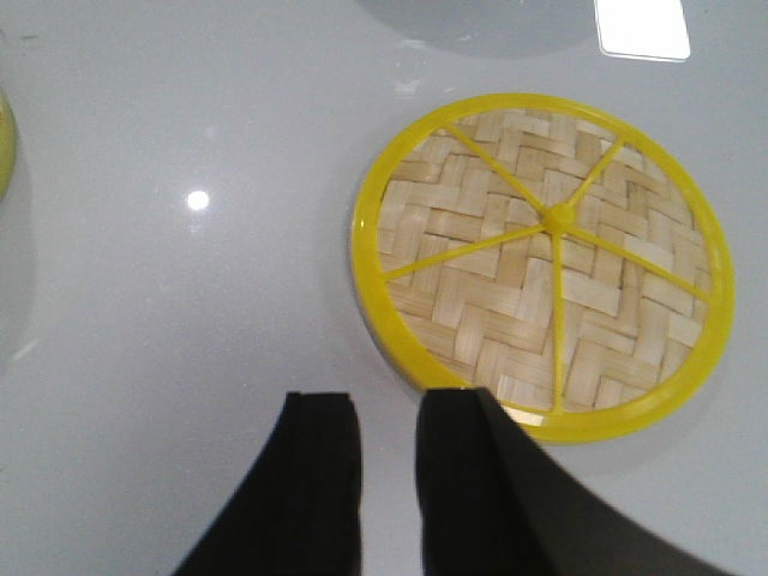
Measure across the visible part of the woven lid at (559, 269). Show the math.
Physical size ≈ 21.7 cm
Edge pixels: (364, 187), (725, 339)
Size in pixels = sqrt((725 - 364)^2 + (339 - 187)^2) = 392 px
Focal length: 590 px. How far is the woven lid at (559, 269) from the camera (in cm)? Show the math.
Distance from the camera = focal length * physical size / size in pixels = 590 * 21.7 / 392 = 32.7 cm
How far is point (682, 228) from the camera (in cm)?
34.6
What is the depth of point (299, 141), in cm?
38.0
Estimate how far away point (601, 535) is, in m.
0.072
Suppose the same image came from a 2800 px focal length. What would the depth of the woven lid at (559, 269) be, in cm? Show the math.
Distance from the camera = focal length * physical size / size in pixels = 2800 * 21.7 / 392 = 155.0 cm
